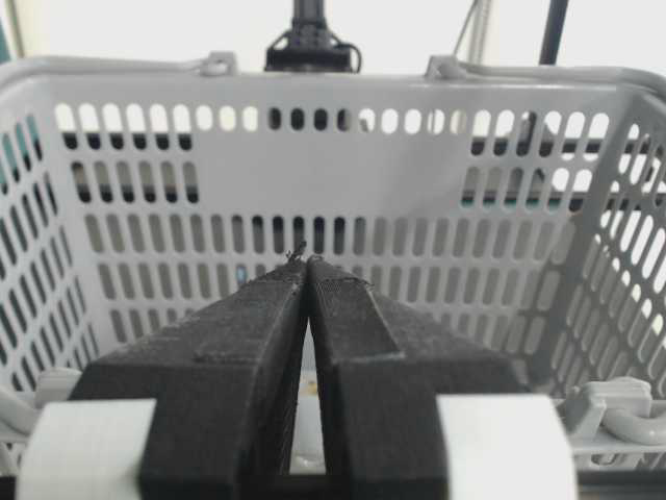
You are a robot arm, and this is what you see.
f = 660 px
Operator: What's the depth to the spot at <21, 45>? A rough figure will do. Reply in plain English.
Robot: 103 centimeters from the camera.
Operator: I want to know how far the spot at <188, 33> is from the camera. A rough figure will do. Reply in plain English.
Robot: Looks like 100 centimeters.
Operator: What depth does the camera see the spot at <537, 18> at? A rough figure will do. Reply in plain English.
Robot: The camera is 98 centimeters from the spot at <537, 18>.
